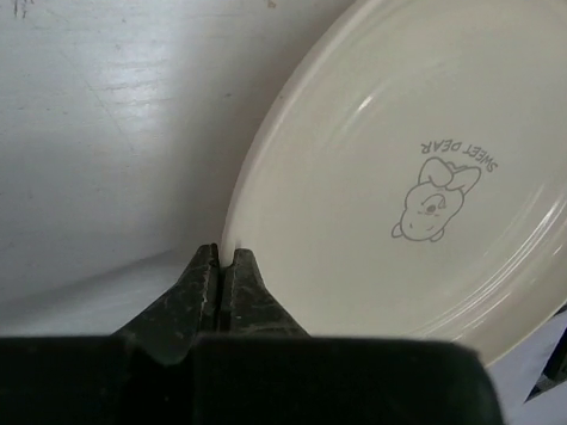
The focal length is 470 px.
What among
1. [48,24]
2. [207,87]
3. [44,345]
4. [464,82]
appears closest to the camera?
[44,345]

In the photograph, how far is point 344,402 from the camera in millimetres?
32

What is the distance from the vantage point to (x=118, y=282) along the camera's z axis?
5.93 inches

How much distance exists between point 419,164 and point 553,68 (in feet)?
0.22

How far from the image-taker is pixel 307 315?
19.6 cm

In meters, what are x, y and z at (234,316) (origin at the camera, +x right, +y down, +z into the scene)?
(-0.009, 0.020, 0.089)

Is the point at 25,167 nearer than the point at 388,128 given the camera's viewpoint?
Yes

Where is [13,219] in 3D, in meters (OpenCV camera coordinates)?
(-0.075, 0.002, 0.124)

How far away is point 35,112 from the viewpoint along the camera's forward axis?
0.12m

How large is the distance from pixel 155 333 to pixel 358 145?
0.369 feet

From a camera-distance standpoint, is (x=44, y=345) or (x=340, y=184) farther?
(x=340, y=184)

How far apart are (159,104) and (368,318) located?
140mm

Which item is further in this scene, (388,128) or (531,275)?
(531,275)

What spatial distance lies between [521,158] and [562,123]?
0.02m

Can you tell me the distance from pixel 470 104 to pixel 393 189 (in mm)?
44

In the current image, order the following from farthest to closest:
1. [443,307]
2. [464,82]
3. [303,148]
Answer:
[443,307] > [464,82] > [303,148]

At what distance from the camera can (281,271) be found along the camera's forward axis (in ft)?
0.58

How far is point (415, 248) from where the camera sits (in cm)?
21.3

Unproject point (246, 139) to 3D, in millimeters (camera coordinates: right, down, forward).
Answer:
(-12, -24, 151)

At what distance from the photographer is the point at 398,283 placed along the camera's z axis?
0.22 m

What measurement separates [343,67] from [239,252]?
67 mm

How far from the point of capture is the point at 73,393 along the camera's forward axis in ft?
0.10

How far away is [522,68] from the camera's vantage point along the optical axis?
0.19 metres
